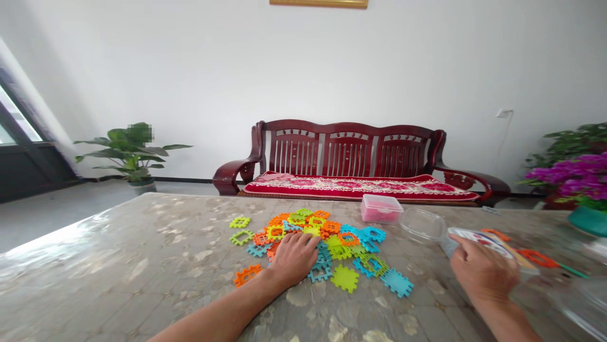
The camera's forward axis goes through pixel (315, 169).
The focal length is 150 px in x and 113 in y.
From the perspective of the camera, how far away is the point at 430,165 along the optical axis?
142.4 centimetres

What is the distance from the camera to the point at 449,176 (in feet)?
4.179

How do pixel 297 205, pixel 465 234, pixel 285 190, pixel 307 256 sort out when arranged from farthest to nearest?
1. pixel 285 190
2. pixel 297 205
3. pixel 465 234
4. pixel 307 256

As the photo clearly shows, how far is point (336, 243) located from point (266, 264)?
0.181 metres

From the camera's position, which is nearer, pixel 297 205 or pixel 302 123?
pixel 297 205

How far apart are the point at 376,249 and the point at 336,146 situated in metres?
1.143

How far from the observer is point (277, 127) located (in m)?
1.346

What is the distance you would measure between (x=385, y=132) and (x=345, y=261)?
54.21 inches

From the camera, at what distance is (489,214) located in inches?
24.91

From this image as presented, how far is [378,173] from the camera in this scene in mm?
1449

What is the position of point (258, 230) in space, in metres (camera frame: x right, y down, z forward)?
(-0.174, 0.248, 0.456)

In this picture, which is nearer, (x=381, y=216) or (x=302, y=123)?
(x=381, y=216)

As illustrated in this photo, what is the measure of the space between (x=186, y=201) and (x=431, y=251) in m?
0.888

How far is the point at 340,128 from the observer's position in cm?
136.5

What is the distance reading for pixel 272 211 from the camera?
0.556 m

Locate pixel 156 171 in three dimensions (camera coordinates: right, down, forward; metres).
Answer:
(-1.516, 0.031, 1.424)

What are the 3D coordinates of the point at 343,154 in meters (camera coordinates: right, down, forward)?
(0.272, -0.176, 1.409)

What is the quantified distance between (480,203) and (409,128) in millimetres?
928

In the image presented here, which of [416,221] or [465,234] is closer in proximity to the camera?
[465,234]

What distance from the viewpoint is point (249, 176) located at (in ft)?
3.931

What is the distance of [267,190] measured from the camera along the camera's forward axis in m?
0.963

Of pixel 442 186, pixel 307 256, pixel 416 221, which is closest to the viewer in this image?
pixel 307 256

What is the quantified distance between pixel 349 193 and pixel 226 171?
78.4cm
